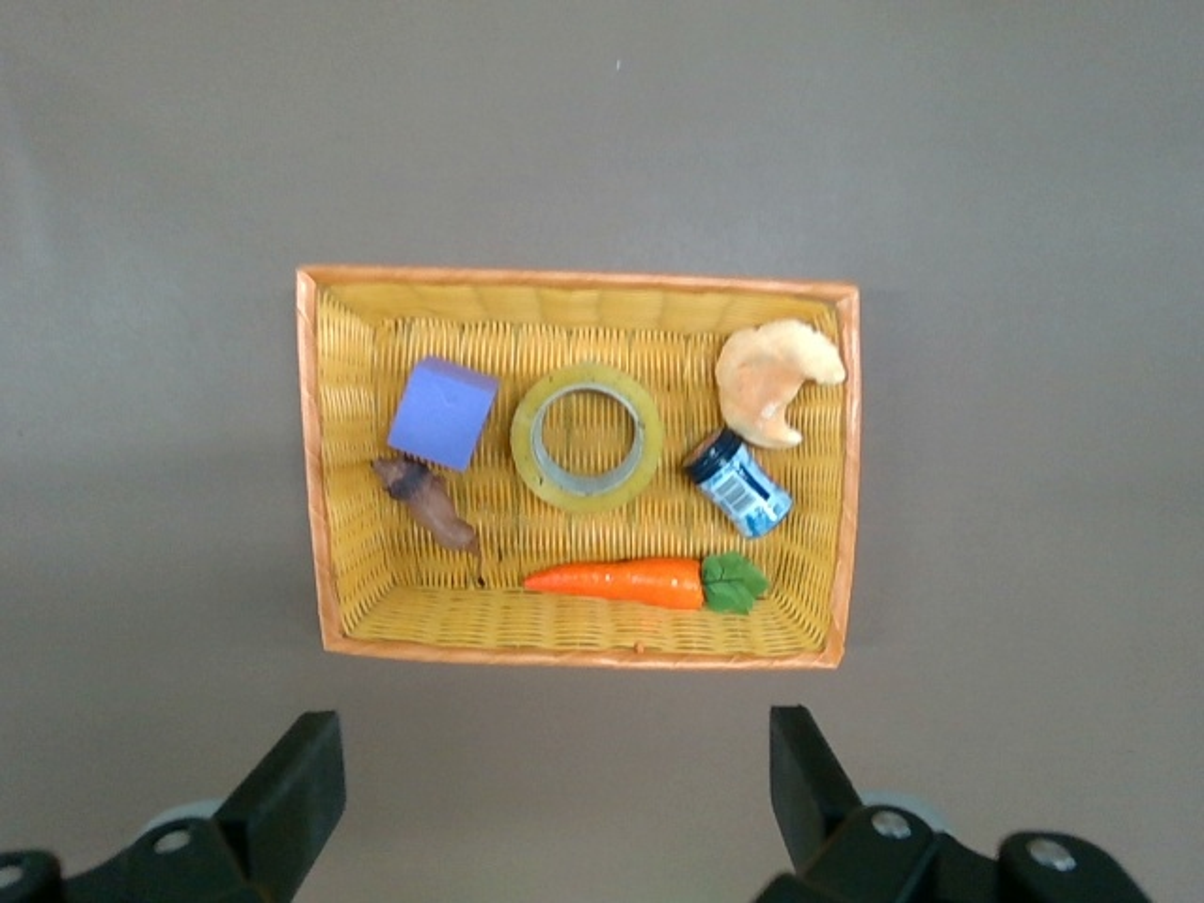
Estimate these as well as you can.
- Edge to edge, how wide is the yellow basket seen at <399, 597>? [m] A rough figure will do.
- around 0.39 m
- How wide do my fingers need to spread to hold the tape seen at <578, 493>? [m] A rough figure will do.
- around 0.11 m
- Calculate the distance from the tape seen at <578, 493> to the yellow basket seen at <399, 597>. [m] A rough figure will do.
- around 0.17 m
